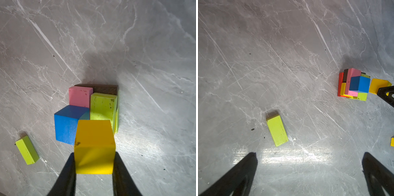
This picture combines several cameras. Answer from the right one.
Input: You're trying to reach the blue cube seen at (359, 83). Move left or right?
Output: Right.
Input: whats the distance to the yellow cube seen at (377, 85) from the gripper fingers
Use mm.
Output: 212mm.
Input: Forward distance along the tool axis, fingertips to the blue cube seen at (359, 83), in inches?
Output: 6.1in.
